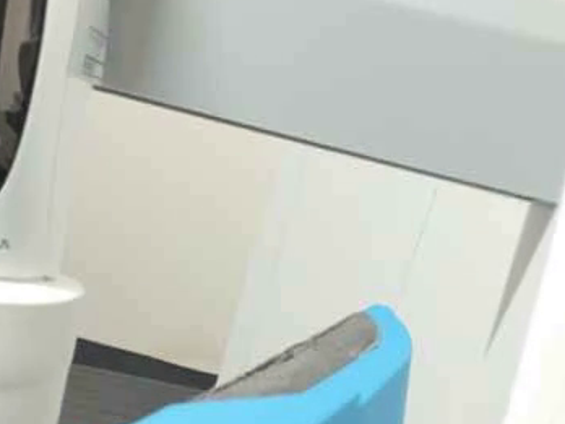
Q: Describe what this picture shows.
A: A tilted, slightly blurry close view shows a bright blue part with a worn grey pad in front of pale panels, with a white rounded object and part of a dark curved surface at the left.
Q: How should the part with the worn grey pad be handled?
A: Avoid scraping or picking at the pad, since its surface already looks rough and worn.
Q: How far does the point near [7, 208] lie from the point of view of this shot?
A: It's roughly 15.6 cm from the lens.
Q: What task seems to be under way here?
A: No clear task can be made out
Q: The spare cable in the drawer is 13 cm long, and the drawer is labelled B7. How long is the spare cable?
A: 13 cm
